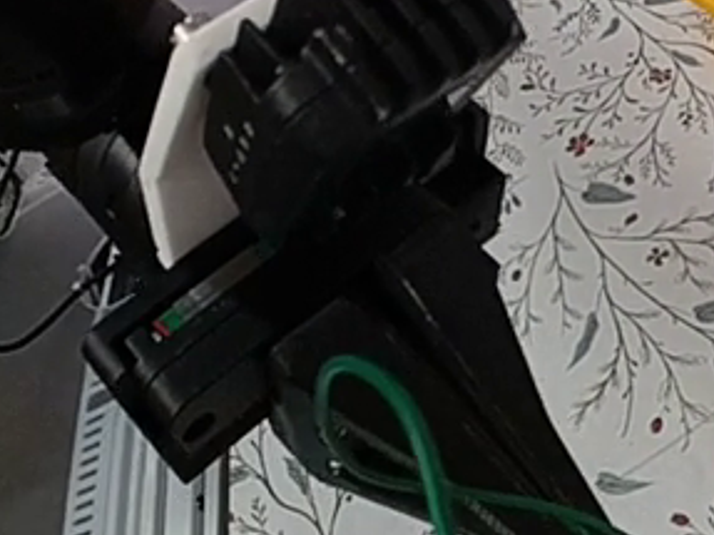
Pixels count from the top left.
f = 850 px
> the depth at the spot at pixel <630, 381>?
15.3 inches.
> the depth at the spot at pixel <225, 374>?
6.2 inches.
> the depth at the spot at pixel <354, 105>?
3.7 inches.
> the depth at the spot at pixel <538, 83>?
22.4 inches.
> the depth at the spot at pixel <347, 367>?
6.1 inches.
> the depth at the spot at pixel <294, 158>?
4.1 inches.
